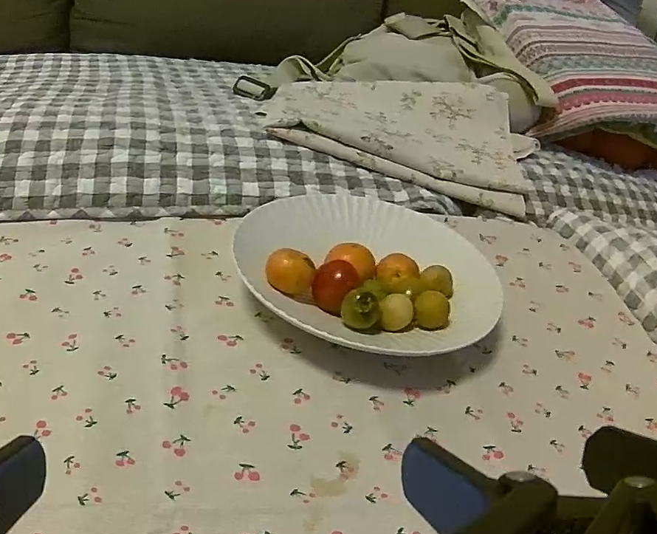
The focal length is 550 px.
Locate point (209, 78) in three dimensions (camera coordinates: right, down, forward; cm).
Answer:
(-17.7, -29.7, 81.3)

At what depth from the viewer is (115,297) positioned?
1.287 feet

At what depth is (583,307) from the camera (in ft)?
1.530

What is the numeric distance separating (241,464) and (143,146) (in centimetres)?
34.6

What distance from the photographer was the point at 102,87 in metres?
0.673

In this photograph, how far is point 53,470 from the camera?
0.842ft

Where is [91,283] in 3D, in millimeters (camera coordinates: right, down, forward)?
(-185, 12, 403)

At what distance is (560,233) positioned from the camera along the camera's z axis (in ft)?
1.898

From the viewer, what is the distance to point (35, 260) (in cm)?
41.6

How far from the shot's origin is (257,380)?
13.79 inches

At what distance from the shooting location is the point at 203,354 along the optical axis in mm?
360

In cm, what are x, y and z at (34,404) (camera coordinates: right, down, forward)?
(-17.8, 8.3, 29.4)

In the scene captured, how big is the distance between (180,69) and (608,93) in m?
0.661

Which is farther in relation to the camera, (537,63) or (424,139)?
(537,63)

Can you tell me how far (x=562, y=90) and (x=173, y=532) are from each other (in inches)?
28.81

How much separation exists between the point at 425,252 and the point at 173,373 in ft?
0.821

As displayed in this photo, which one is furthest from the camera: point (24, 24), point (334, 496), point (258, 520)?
point (24, 24)

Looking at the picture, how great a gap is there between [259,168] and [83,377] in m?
0.287

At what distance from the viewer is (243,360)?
14.34 inches

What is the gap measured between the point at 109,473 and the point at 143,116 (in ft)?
1.364

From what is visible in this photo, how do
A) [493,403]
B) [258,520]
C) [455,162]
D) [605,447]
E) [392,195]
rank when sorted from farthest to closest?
[455,162]
[392,195]
[493,403]
[258,520]
[605,447]

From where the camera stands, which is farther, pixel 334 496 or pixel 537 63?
pixel 537 63

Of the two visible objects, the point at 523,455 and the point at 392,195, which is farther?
the point at 392,195
